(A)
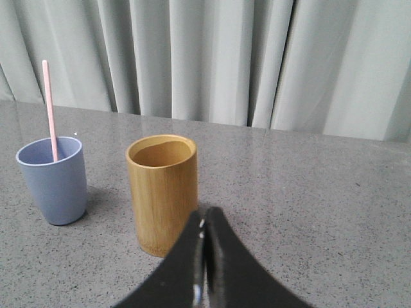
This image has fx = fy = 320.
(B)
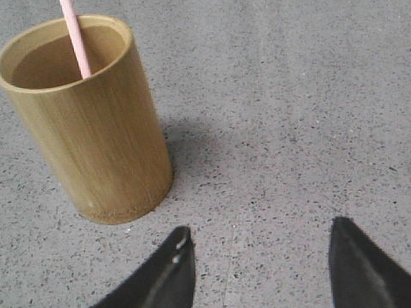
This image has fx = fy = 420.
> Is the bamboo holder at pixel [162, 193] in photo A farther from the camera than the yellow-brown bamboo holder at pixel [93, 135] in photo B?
Yes.
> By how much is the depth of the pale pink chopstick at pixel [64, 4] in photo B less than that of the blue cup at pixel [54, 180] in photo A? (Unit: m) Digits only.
0.124
